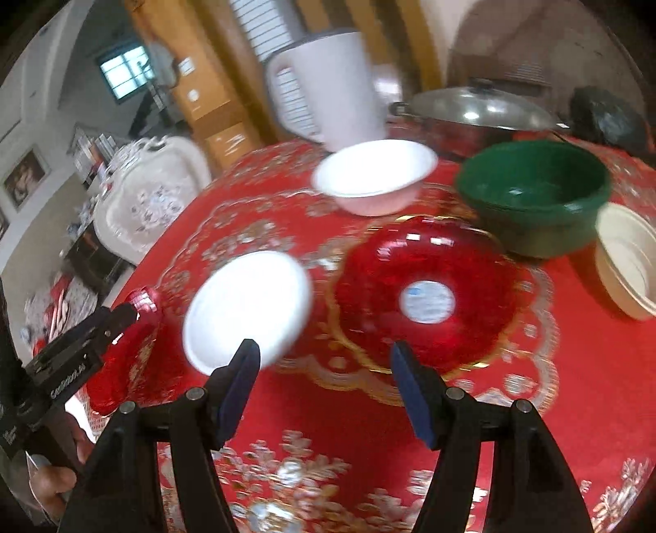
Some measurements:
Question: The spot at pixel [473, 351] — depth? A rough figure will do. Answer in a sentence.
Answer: The spot at pixel [473, 351] appears at a camera distance of 0.15 m.

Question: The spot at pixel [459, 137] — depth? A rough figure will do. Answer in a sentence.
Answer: The spot at pixel [459, 137] appears at a camera distance of 0.27 m.

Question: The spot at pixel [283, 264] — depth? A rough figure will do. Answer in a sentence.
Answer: The spot at pixel [283, 264] appears at a camera distance of 0.23 m.

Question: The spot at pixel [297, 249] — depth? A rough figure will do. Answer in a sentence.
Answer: The spot at pixel [297, 249] appears at a camera distance of 0.31 m.

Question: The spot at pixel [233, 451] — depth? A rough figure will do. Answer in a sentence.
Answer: The spot at pixel [233, 451] appears at a camera distance of 0.17 m.

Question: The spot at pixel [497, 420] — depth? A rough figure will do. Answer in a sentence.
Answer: The spot at pixel [497, 420] appears at a camera distance of 0.06 m.

